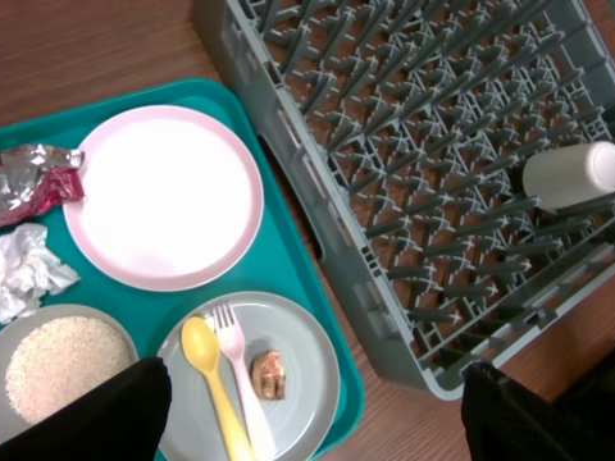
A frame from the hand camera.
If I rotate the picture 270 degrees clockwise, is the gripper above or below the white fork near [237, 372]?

above

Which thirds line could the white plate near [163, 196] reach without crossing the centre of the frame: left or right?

left

